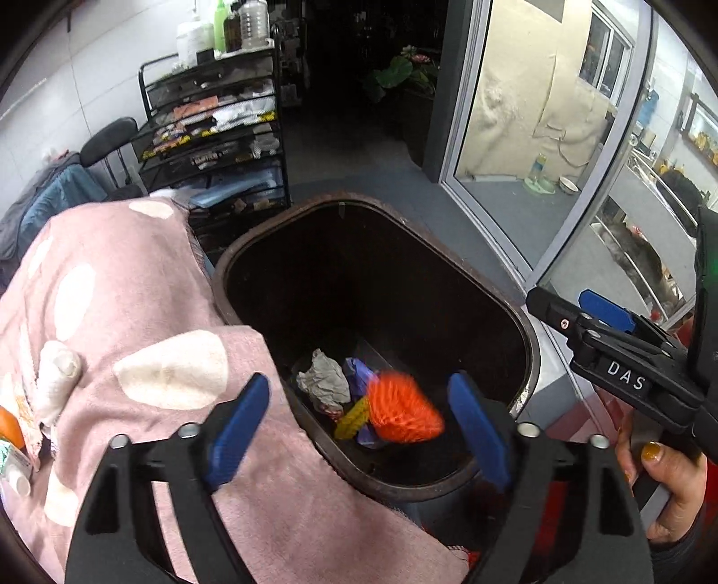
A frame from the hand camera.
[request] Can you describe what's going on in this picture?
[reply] A gripper is held over a dark bin with a few colourful crumpled items inside, beside a pink cloth with pale spots, while a hand holds another black device on the right.
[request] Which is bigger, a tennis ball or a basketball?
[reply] A basketball is bigger than a tennis ball.
[request] Let me know the depth of the yellow bumpy strip at (355,418).
[reply] 37.1 cm
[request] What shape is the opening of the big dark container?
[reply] It is roughly a rectangle with rounded corners.
[request] ok so the spot at pixel (300,199) and the crumpled grey paper at (326,378), which one is further away from the camera in this shot
[reply] The spot at pixel (300,199)
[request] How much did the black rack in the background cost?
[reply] I can't tell the rack's price from a photo.
